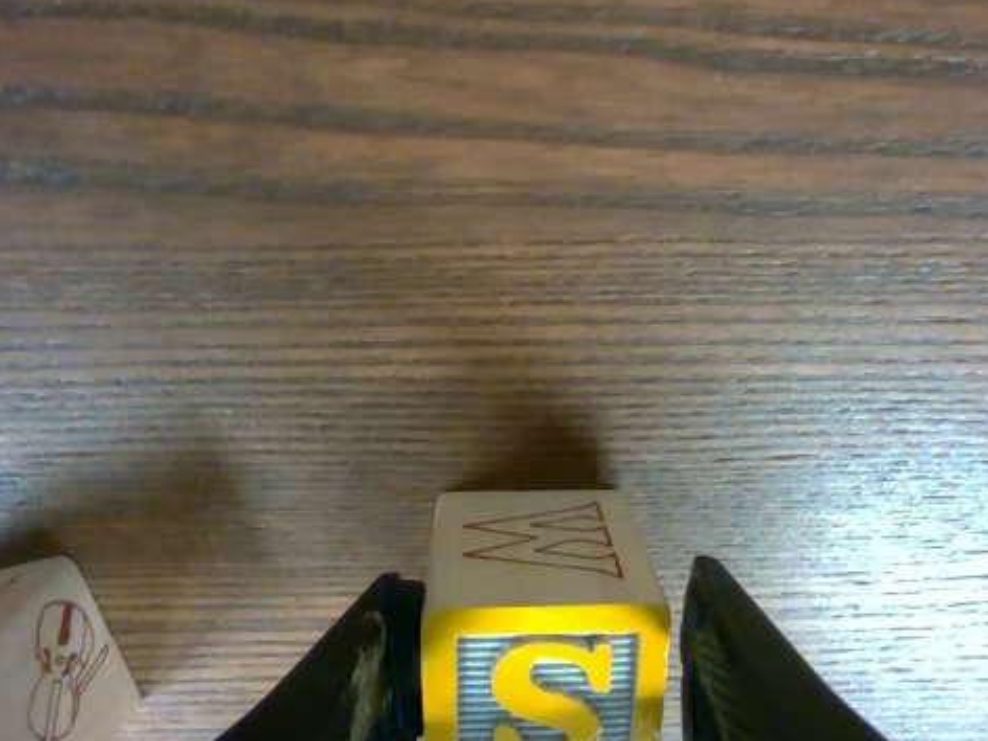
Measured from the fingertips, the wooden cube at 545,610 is 1.6 cm away.
